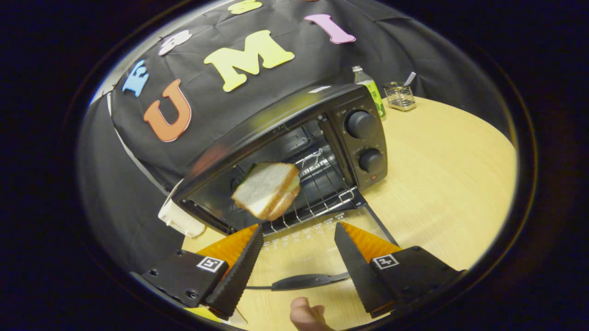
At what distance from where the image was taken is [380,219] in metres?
0.191

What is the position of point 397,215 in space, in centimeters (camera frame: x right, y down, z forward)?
(14.6, 7.4, 17.9)

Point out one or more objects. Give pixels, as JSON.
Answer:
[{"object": "wire rack", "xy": [327, 189]}, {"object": "toaster oven", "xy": [294, 152]}, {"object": "sandwich", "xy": [267, 189]}, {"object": "table", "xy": [451, 183]}]

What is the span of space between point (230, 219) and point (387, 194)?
0.270 meters

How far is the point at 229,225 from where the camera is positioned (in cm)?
22.2

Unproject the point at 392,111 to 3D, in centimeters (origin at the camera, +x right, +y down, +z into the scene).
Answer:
(32.7, -24.1, 41.4)

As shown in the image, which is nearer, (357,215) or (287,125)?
(287,125)

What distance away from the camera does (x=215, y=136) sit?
539mm

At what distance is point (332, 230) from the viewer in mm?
218

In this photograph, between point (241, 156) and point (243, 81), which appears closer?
point (241, 156)

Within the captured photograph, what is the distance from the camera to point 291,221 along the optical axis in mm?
203

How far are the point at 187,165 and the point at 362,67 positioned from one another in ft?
3.181

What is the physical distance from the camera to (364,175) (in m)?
0.193

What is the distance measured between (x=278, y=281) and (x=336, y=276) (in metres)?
0.092

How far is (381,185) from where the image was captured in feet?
0.775

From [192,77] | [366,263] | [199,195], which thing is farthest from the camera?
[192,77]

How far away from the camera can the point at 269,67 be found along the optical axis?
1.472 ft

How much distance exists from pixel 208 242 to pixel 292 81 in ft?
2.285
